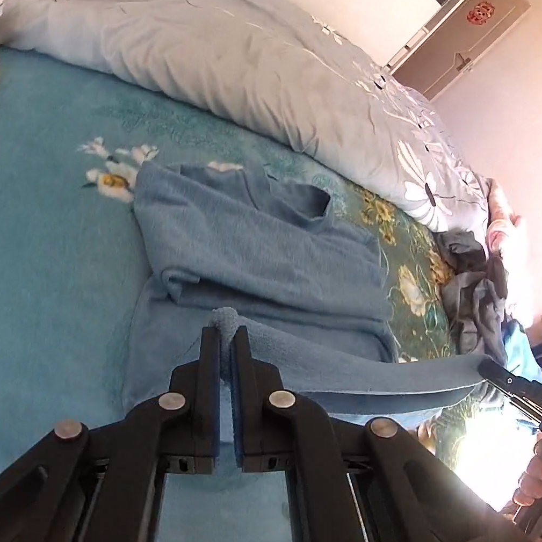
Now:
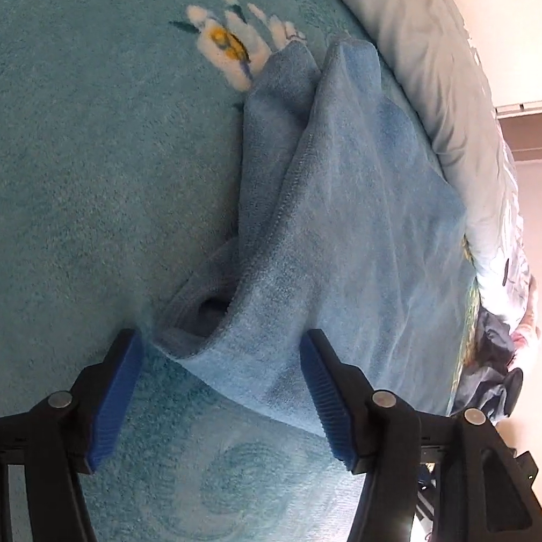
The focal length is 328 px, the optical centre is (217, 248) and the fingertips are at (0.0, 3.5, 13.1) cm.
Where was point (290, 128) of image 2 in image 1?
[161, 207]
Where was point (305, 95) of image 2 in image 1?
[160, 187]
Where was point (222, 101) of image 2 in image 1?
[122, 212]
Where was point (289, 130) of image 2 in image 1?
[160, 208]
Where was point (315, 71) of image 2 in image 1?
[160, 171]
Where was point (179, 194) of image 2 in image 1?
[119, 264]
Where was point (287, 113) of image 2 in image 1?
[156, 201]
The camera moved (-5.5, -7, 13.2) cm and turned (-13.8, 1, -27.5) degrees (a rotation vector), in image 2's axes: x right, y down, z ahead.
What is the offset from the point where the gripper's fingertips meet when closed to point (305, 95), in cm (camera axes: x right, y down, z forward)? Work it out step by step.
Match in image 1: (160, 187)
Lens distortion: too large to triangulate
Estimated depth: about 15.0 cm
Right of the camera: about 4.5 cm
Down from the camera: about -7.8 cm
From the fingertips = (right, down, depth) - fingertips = (4.5, -7.8, 15.0) - (0.0, 3.5, 13.1) = (4.5, -11.3, 1.9) cm
Between the fingers? no
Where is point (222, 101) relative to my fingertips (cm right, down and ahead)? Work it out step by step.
Match in image 1: (122, 212)
Lens distortion: too large to triangulate
Estimated depth: about 14.4 cm
Right of the camera: about 0.2 cm
Down from the camera: about -7.0 cm
From the fingertips = (right, down, depth) - fingertips = (0.2, -7.0, 14.4) - (0.0, 3.5, 13.1) = (0.2, -10.5, 1.3) cm
Between the fingers? no
